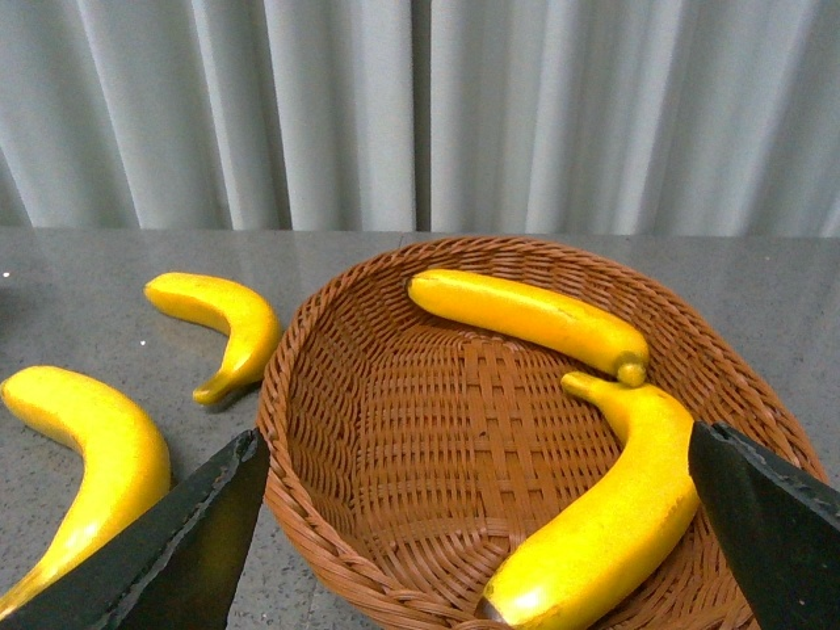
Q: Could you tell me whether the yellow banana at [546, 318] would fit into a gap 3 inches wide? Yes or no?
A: Yes
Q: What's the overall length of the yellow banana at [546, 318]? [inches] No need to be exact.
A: 7
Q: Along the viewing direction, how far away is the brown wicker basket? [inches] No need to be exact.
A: 12
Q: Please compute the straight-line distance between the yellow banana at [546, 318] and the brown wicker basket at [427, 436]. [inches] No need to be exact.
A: 5
